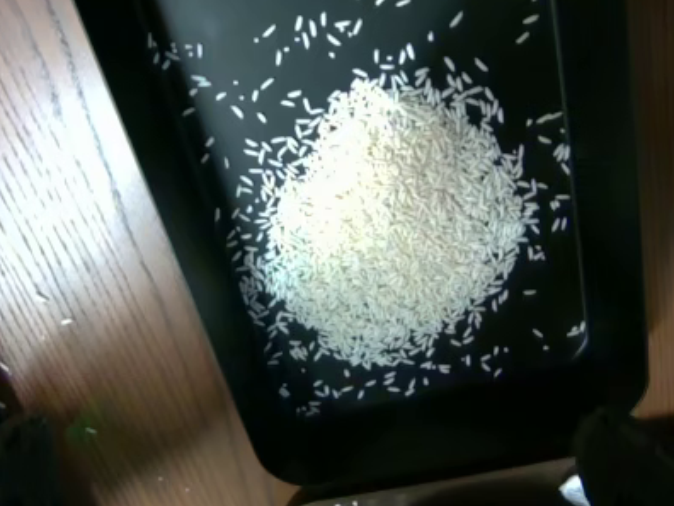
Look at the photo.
The point at column 565, row 9 is at a depth of 22.7 cm.
The distance between the lens and the point at column 290, row 92 is 23.8 cm.
The distance from the camera to the point at column 327, row 345 is 29.1 cm.
As for the point at column 463, row 263 and the point at column 342, row 505, the farther away is the point at column 342, row 505.
The camera is separated from the point at column 85, row 464 by 32.9 cm.
The picture puts the point at column 329, row 174 at a depth of 25.3 cm.
